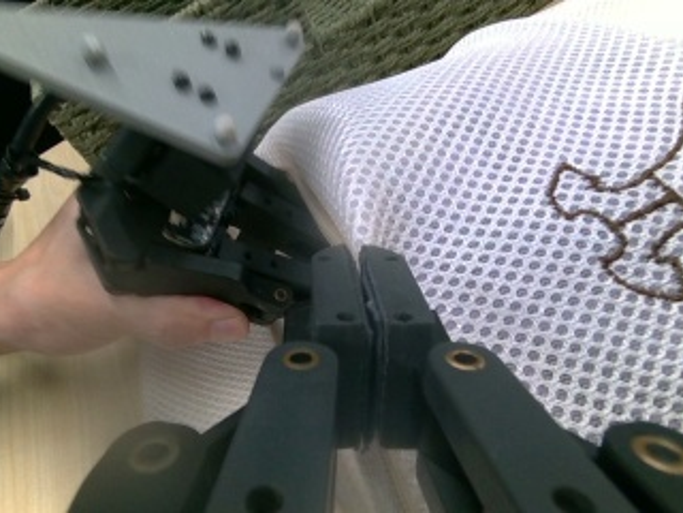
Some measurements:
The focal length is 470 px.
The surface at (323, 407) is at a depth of 2.4 inches.
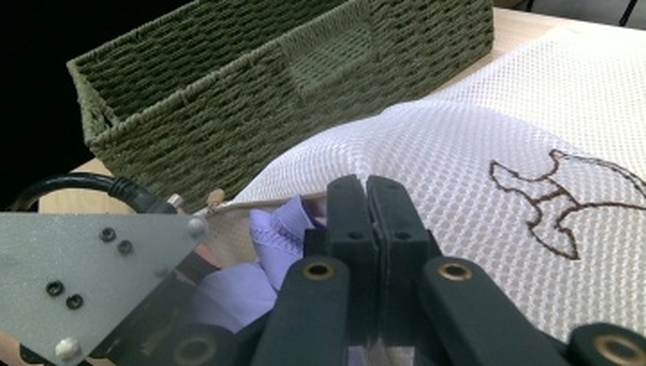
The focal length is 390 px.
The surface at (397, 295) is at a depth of 3.2 inches.
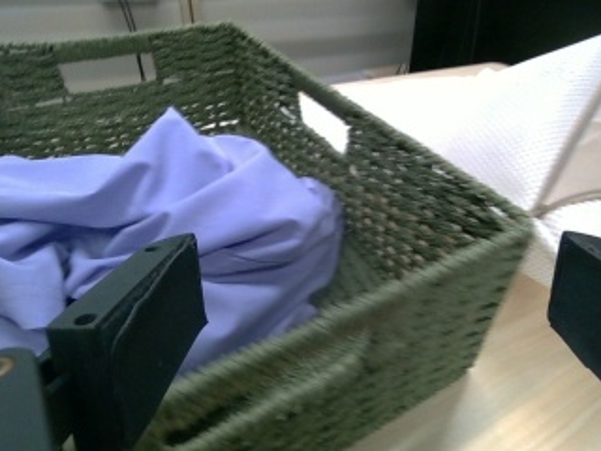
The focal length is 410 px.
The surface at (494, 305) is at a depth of 7.9 inches.
